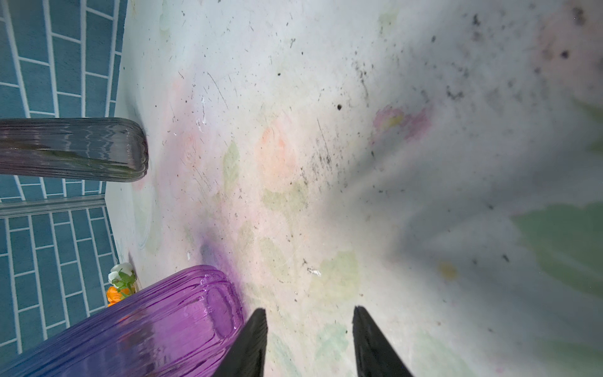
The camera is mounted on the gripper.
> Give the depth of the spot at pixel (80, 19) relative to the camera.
38.1 centimetres.
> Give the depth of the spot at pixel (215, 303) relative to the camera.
22.4 centimetres.
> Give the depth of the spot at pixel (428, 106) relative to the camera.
9.8 centimetres.
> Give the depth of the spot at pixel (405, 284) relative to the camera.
11.3 centimetres.
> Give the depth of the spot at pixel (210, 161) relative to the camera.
23.2 centimetres.
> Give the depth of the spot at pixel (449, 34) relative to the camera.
9.0 centimetres.
